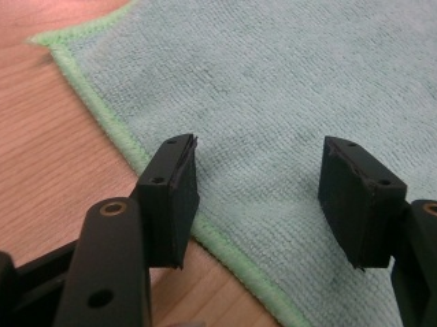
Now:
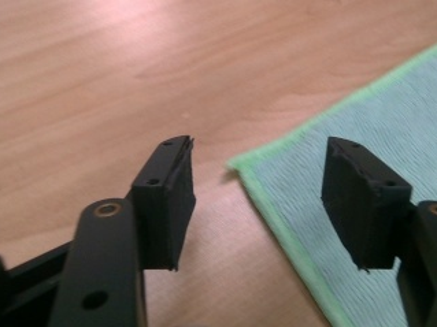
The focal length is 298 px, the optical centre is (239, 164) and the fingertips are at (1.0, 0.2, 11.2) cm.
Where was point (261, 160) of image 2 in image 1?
[78, 37]
